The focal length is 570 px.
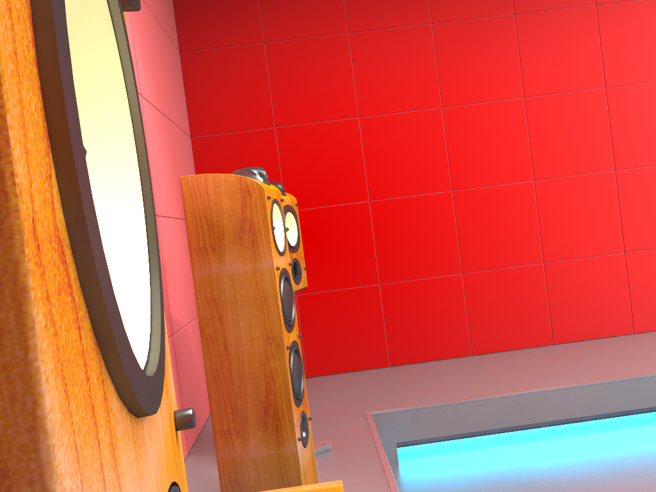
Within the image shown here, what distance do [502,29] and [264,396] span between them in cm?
280

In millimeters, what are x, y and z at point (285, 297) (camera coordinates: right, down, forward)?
(-117, 142, 1562)

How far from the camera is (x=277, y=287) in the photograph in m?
1.51

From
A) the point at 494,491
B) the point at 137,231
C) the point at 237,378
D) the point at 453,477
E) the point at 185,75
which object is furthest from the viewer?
the point at 185,75

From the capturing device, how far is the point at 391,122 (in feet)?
11.1

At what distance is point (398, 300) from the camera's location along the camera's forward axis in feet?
11.1

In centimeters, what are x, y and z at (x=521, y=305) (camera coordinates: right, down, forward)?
(116, 36, 342)

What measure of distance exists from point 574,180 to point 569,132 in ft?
0.96

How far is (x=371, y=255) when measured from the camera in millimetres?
3385

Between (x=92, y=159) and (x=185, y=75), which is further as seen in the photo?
(x=185, y=75)

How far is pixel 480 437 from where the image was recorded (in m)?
2.80

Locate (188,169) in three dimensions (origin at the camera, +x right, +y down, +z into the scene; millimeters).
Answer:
(-772, -424, 3149)

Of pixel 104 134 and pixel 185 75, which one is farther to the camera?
pixel 185 75

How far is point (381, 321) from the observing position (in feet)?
11.1

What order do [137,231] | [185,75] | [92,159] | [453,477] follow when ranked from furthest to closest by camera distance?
[185,75], [453,477], [137,231], [92,159]

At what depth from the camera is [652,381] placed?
2.64 meters

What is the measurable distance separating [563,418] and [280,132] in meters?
2.13

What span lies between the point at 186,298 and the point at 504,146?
6.73 ft

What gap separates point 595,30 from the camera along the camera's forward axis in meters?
3.41

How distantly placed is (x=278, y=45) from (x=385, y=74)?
2.15 ft

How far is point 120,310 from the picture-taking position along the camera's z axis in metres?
0.19

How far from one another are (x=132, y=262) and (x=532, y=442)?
2.80m
